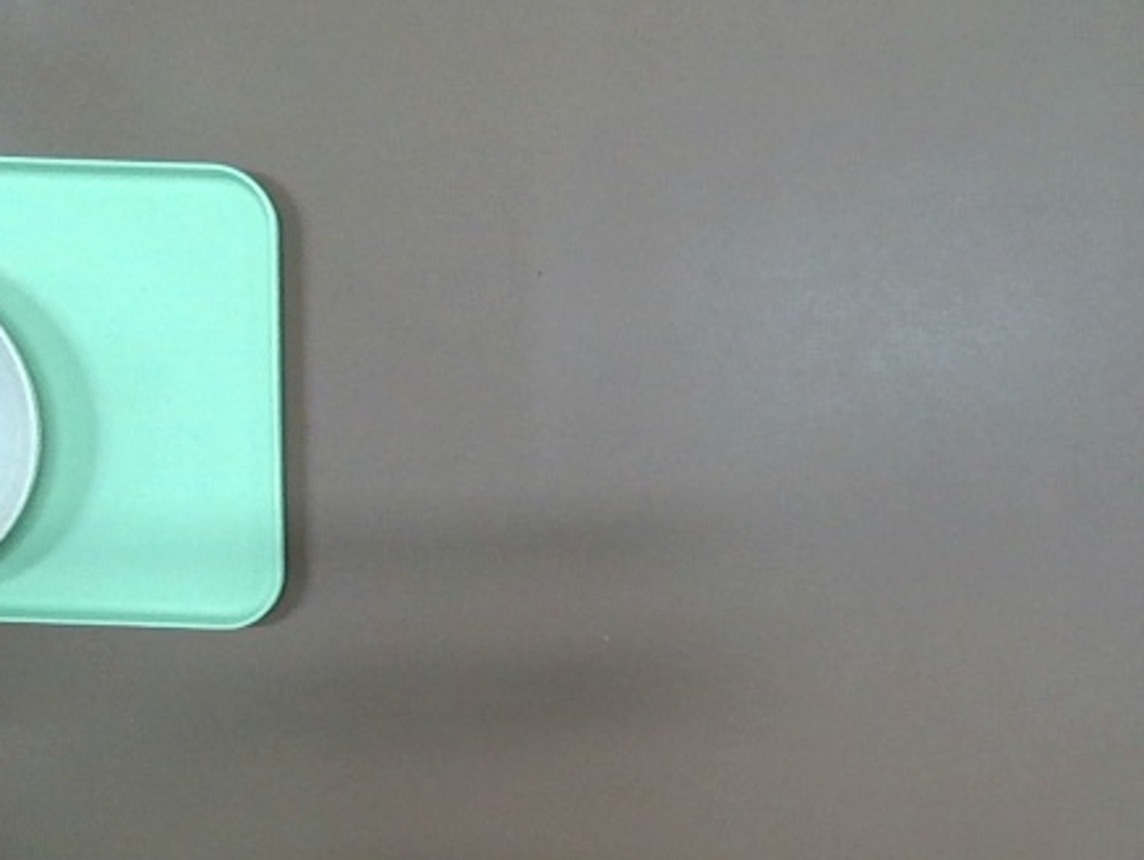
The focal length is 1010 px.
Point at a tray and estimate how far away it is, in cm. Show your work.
Pixel: (126, 273)
Endpoints: (82, 163), (82, 623)
Apparent size = 623 - 163 = 460 px
Physical size ≈ 26.6 cm
Depth = focal length × physical size / apparent size = 1010 × 26.6 / 460 = 58.4 cm
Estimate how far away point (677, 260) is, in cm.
57.8
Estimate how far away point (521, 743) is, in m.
0.61
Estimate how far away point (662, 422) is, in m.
0.59
